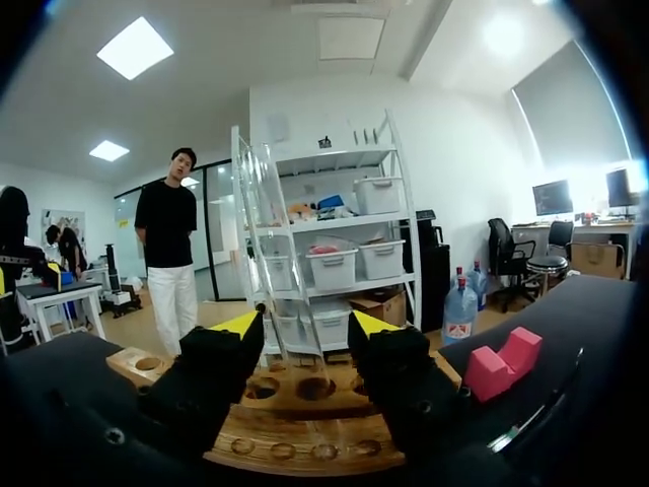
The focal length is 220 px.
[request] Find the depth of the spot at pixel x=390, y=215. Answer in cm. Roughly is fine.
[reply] Around 129 centimeters.
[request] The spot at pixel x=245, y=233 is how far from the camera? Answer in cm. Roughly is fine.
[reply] About 133 centimeters.
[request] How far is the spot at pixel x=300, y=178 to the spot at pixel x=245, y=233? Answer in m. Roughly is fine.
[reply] Around 0.77 meters, point to point.
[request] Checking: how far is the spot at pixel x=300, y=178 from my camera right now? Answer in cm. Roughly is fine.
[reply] Roughly 183 centimeters.
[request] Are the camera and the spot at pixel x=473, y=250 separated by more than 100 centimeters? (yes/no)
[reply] Yes
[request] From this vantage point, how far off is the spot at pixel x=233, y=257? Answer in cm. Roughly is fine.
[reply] 328 centimeters, roughly.
